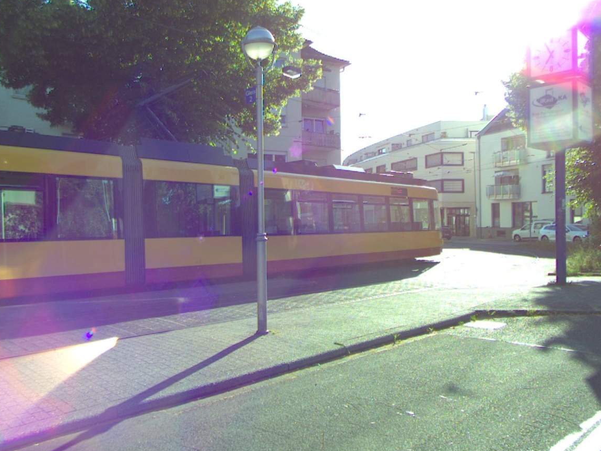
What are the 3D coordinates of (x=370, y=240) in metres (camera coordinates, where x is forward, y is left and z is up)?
(18.05, -2.30, -0.48)

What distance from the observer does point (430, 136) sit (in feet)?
222

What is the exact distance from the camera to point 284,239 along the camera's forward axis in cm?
1449

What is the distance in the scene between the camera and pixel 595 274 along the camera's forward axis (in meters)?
14.7

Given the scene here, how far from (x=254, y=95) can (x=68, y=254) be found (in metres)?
5.35

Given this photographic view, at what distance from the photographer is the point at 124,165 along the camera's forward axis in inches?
424

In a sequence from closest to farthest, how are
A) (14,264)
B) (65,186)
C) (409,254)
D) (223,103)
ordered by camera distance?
(14,264)
(65,186)
(223,103)
(409,254)

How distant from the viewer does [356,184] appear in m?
17.5

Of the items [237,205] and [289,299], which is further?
[237,205]

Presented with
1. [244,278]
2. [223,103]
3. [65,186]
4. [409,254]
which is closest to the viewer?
[65,186]

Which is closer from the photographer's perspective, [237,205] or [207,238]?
[207,238]

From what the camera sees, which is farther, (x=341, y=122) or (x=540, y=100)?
(x=341, y=122)

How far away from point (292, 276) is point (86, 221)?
6450 millimetres

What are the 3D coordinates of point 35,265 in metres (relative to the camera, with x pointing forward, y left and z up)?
(9.13, 4.97, -0.73)

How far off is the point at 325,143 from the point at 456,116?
33.6 m

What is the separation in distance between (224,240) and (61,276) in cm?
422

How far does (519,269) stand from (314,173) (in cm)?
733

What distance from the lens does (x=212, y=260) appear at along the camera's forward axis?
12403 mm

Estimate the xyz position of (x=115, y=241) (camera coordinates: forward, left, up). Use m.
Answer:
(10.42, 3.86, -0.33)

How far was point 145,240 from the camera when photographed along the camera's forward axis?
10.9m

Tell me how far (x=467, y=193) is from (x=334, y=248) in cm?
4979

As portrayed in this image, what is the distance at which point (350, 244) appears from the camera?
1701 cm

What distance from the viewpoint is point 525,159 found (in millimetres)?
51218
